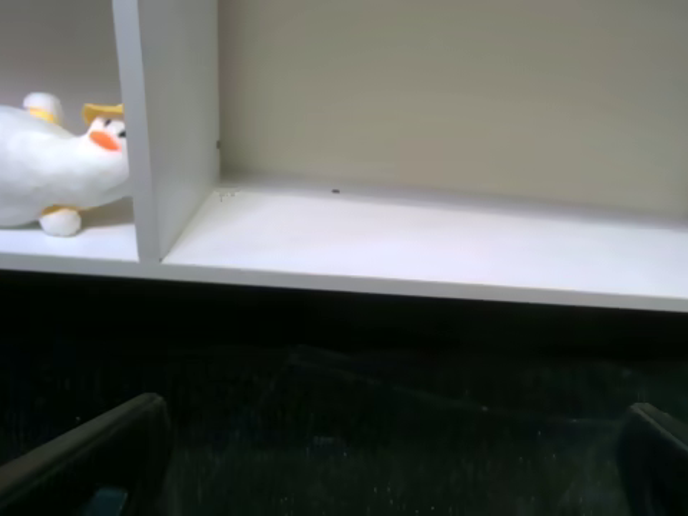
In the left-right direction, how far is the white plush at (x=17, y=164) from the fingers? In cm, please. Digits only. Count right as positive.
-23.4
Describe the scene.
A white shelf with a vertical divider runs across the upper part of the view, with a white plush toy with orange and yellow details in the left section. Below the shelf is a dark area, with dark gripper parts at the lower corners.
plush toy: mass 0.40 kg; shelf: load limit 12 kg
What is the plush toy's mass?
0.40 kg
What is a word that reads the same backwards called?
A palindrome.
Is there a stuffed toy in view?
Yes, on the left.
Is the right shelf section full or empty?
The right section is empty apart from a few tiny specks.
